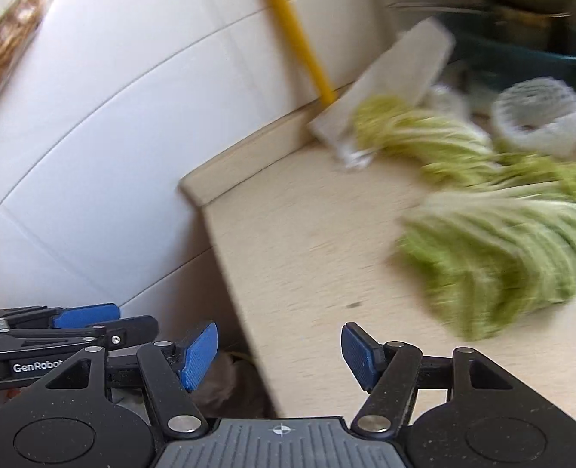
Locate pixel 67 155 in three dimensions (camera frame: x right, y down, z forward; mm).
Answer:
(-245, -92, 291)

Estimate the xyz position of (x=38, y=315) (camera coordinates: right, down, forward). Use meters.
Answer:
(-0.175, 0.055, 0.171)

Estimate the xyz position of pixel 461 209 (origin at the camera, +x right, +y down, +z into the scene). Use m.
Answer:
(0.137, -0.021, 0.228)

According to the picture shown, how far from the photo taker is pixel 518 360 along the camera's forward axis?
163 millimetres

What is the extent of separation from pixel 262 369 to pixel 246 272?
9.6cm

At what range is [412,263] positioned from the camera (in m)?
0.239

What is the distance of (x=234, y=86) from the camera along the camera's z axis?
1.079 ft

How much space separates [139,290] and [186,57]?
1.095 ft

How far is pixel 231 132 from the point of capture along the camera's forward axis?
1.189ft

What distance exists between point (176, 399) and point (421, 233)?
0.230 meters

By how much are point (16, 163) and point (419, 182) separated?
17.09 inches

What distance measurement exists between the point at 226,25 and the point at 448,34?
238mm

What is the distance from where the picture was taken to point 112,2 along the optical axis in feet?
0.709

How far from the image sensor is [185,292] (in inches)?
19.08

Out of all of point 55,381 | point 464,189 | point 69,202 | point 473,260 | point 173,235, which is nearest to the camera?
point 55,381

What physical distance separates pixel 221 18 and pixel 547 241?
1.136 ft

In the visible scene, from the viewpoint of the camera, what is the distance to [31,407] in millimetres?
46

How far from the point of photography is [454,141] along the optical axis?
26.2 centimetres

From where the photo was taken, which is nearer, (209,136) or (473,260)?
(473,260)

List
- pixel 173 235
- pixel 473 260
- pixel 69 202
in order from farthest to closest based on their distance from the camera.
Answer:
pixel 173 235, pixel 69 202, pixel 473 260

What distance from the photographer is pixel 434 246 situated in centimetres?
22.4

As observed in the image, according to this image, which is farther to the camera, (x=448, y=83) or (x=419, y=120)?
(x=448, y=83)
